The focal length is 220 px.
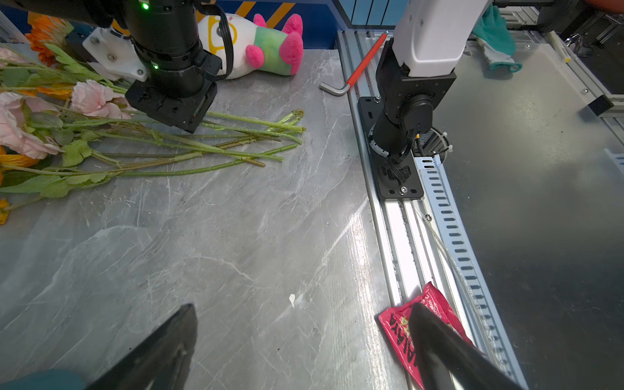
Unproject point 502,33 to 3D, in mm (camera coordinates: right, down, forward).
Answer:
(488, -361, 535)

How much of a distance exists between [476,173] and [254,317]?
0.40 meters

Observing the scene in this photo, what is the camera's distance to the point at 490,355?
258 millimetres

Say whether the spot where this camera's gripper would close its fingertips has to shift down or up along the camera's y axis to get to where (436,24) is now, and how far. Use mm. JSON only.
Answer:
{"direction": "up", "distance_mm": 192}

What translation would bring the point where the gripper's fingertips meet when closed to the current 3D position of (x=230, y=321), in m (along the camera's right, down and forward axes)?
(-0.084, 0.091, 0.160)

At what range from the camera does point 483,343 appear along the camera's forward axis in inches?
10.32

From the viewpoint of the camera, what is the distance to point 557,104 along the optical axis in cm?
45.7

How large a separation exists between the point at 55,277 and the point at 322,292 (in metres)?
0.32

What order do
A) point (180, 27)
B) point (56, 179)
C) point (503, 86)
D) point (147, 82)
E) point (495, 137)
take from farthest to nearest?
point (503, 86), point (495, 137), point (56, 179), point (147, 82), point (180, 27)

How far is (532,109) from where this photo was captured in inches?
17.58

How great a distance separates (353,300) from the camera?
27.3cm

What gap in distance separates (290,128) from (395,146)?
16.7 cm

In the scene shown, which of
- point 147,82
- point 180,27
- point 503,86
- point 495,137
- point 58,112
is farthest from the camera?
point 503,86

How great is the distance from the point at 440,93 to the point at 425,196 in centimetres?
14.8

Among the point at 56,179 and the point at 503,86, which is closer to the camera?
the point at 56,179

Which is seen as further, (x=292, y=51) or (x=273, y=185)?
(x=292, y=51)

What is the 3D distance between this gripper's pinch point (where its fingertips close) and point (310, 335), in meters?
0.19

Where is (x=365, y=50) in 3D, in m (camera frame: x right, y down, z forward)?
(0.138, -0.295, 0.491)

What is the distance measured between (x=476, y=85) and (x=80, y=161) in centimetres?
72.8

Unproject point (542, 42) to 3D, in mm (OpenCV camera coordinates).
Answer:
(608, -353, 557)

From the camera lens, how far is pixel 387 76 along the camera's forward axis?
0.861 feet

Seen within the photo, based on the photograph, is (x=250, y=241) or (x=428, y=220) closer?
(x=250, y=241)

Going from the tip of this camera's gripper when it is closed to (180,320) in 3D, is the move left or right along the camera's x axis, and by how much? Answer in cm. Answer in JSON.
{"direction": "left", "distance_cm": 4.4}

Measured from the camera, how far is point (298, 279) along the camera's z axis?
0.28m

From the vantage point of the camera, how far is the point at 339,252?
29.7 cm

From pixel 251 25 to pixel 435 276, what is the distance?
0.47 m

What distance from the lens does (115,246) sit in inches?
11.08
